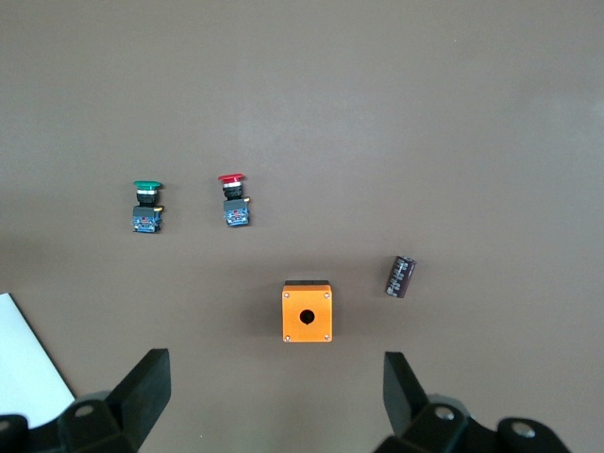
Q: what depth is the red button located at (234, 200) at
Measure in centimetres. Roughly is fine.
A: 55cm
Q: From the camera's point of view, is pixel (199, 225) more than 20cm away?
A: Yes
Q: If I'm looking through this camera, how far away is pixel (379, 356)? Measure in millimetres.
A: 606mm
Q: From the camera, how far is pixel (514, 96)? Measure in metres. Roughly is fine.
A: 0.55m
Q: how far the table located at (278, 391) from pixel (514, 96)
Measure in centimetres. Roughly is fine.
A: 60cm
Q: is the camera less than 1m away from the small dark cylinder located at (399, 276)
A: Yes
